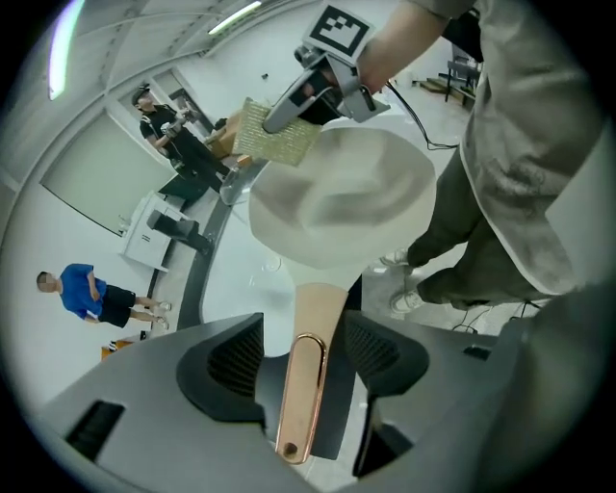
Q: What's the depth to the pan handle @ (314, 312)?
A: roughly 0.132 m
Q: At what distance from the camera does the surface at (186, 204) appear?
A: roughly 2.372 m
Q: Tell me the distance from the viewpoint to the surface at (207, 203).
A: roughly 2.106 m
Q: Please tell me the depth of the surface at (276, 348) as seen from the camera.
A: roughly 0.231 m
Q: How much further from the camera does the surface at (217, 140) appear to be than the surface at (223, 316)?
A: roughly 1.992 m
Q: What's the range from the camera to the surface at (214, 262)?
A: roughly 0.369 m
